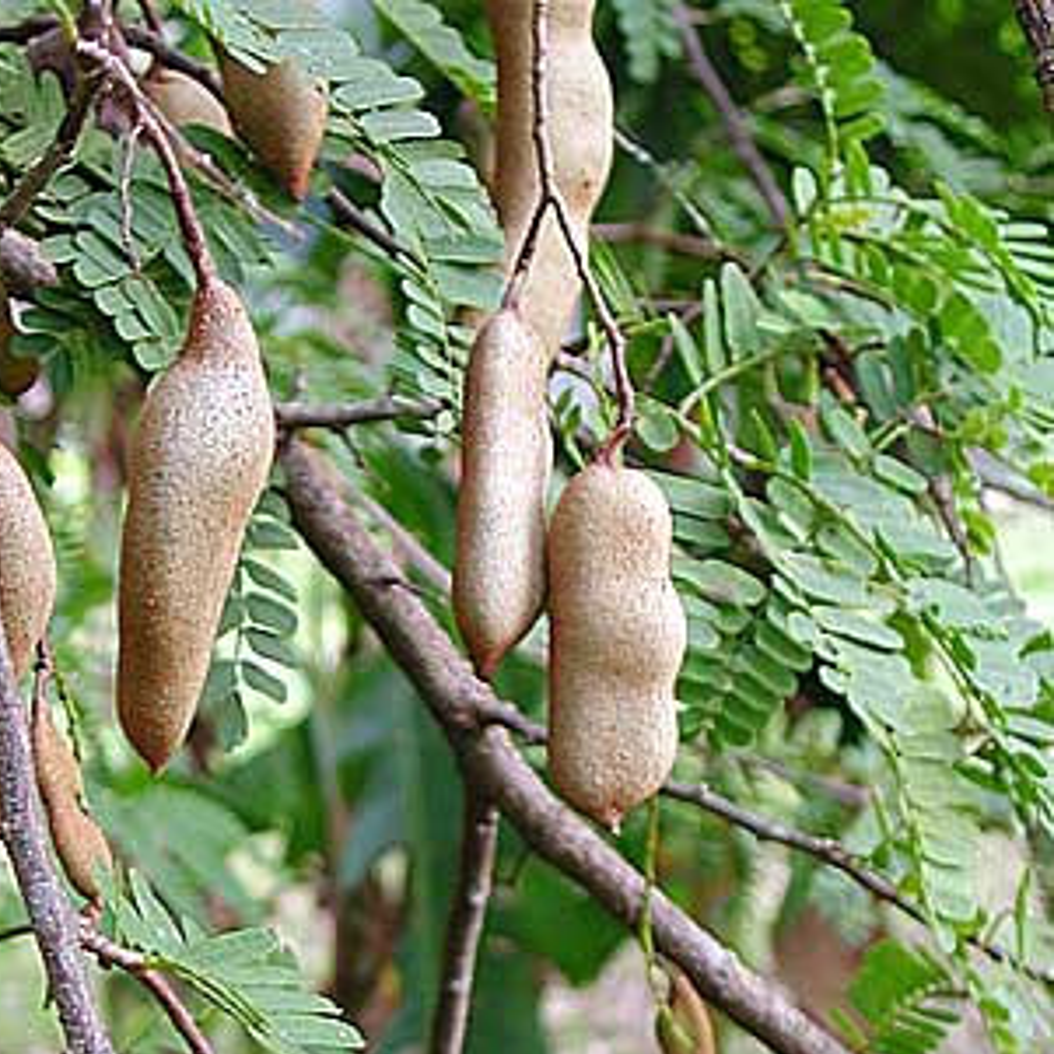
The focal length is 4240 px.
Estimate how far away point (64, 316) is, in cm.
95.5
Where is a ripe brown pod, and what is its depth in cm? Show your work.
Pixel: (187, 516)
Edge pixels: (148, 765), (229, 288)
Span in pixels = sqrt((229 - 148)**2 + (765 - 288)**2) = 484 px
True span ~ 8.6 cm
Distance = focal length * true span / span in pixels = 4240 * 8.6 / 484 = 75.3 cm
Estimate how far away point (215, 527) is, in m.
0.752
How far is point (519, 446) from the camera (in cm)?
79.9
